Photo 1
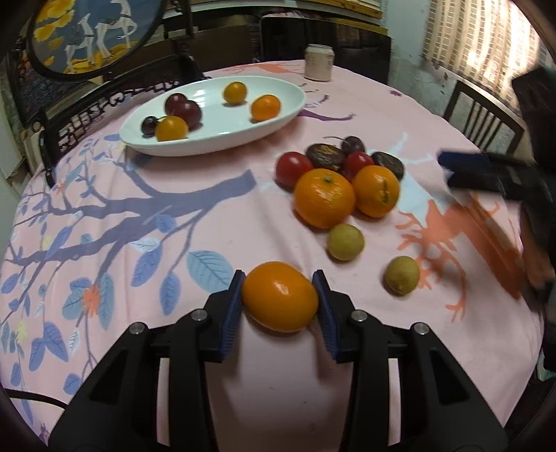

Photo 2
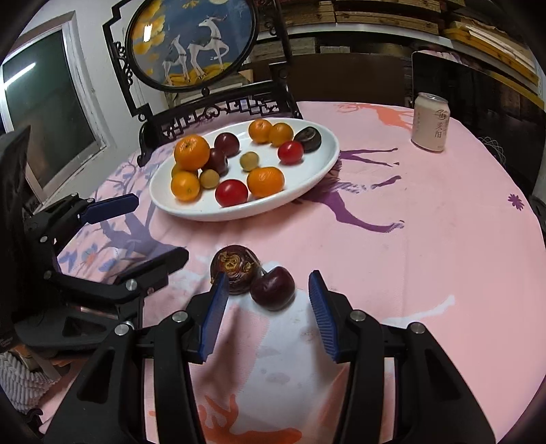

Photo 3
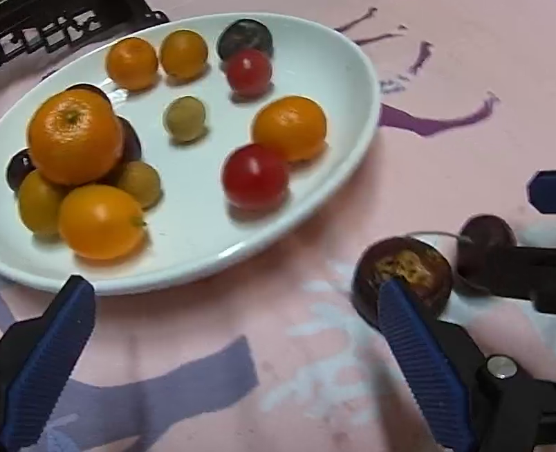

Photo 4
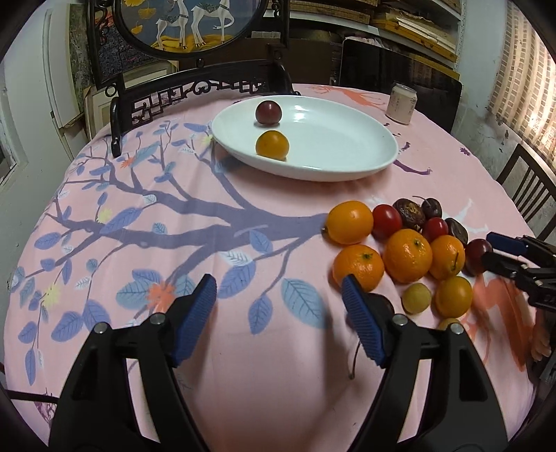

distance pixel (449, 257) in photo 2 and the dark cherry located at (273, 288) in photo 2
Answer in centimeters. 15 cm
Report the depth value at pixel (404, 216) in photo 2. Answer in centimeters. 17 cm
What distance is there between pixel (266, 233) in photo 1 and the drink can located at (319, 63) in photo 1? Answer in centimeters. 43 cm
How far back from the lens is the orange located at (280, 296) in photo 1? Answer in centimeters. 9 cm
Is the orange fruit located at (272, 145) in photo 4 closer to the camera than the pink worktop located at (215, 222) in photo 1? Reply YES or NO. NO
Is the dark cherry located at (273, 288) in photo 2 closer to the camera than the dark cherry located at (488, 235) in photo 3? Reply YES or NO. YES
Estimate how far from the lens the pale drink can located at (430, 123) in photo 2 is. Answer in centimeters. 22 cm
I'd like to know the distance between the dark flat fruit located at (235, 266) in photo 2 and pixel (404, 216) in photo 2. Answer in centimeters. 16 cm
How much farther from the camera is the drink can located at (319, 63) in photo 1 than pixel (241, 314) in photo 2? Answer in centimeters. 23 cm
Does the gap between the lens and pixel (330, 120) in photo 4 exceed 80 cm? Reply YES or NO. NO
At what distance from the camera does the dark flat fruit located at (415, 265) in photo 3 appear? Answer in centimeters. 16 cm
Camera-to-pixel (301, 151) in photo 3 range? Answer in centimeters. 20 cm
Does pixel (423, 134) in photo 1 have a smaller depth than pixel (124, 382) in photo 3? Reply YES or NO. NO
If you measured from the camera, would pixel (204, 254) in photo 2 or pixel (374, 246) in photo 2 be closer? pixel (374, 246) in photo 2
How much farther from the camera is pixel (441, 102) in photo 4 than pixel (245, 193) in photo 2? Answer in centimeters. 94 cm
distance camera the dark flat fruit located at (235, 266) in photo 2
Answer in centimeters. 15 cm
